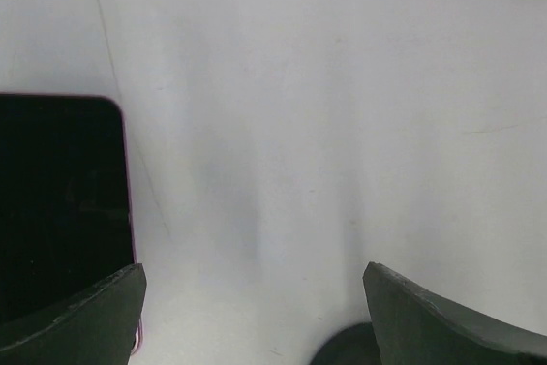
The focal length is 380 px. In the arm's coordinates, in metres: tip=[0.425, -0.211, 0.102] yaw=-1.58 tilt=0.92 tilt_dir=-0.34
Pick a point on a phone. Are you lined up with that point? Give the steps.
Phone: pixel (51, 208)
Where the gripper would land if lowered straight down: (194, 245)
Gap right in the image ≈ -0.080 m
Gap up in the image ≈ 0.024 m
Image right, in the arm's axes = (cos(yaw), sin(yaw)) = (cos(-1.58), sin(-1.58)) = (-0.009, -1.000)
Image up, in the arm's axes = (-sin(yaw), cos(yaw)) = (1.000, -0.009)
Move = gap right * image right + gap up * image up = -0.080 * (-0.009, -1.000) + 0.024 * (1.000, -0.009) = (0.025, 0.080) m
New position = tip + move = (0.425, -0.211) + (0.025, 0.080) = (0.450, -0.131) m
Distance to move = sqrt(0.025^2 + 0.080^2) = 0.084 m
Lined up (within 0.02 m)? 0.084 >= 0.02, so no
